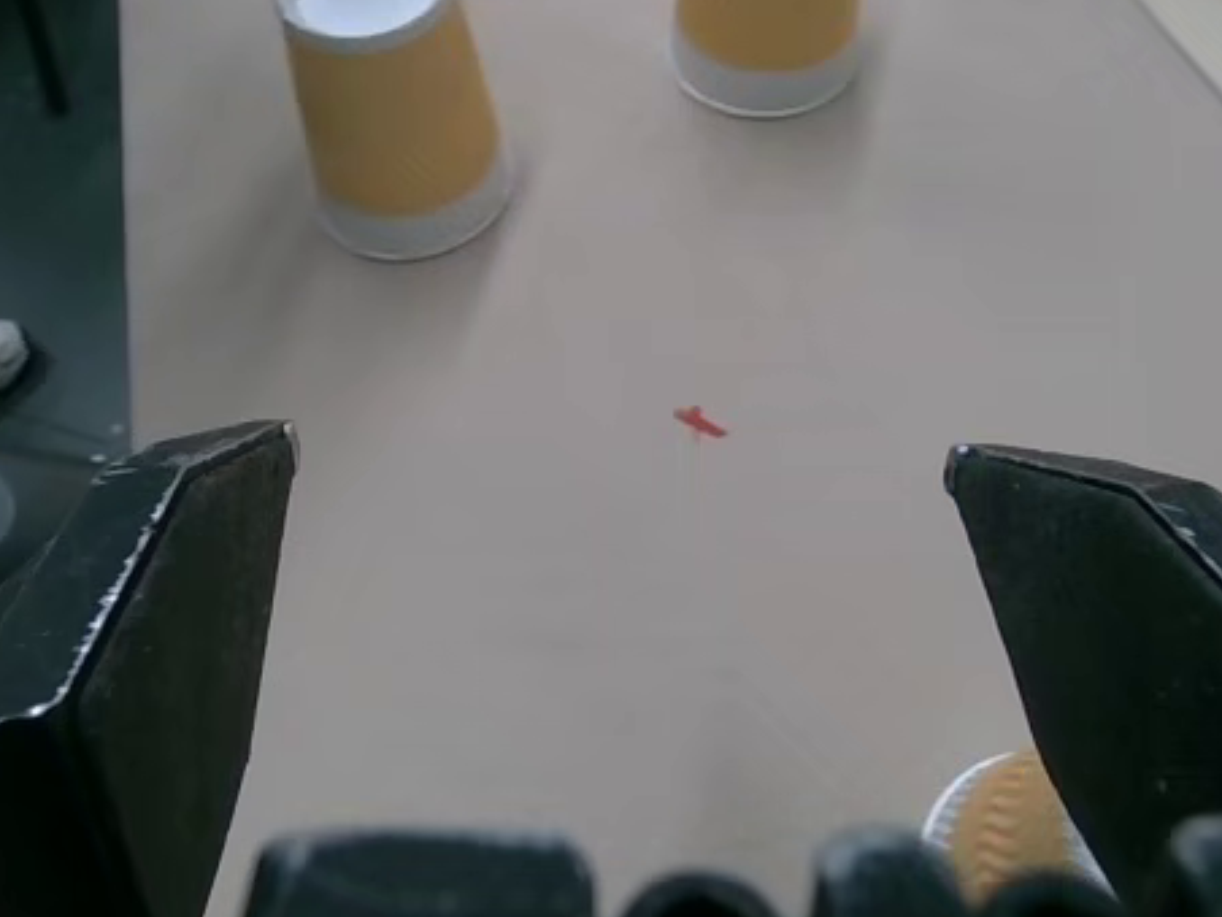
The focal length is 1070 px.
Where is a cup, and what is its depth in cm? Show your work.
Pixel: (398, 123)
Endpoints: (302, 113), (482, 76)
Apparent span = sqrt((482 - 302)**2 + (113 - 76)**2) = 184 px
True span ~ 5.8 cm
Depth = focal length * true span / apparent span = 1070 * 5.8 / 184 = 33.7 cm
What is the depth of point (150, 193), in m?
0.386
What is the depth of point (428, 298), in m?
0.358
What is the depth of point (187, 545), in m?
0.072
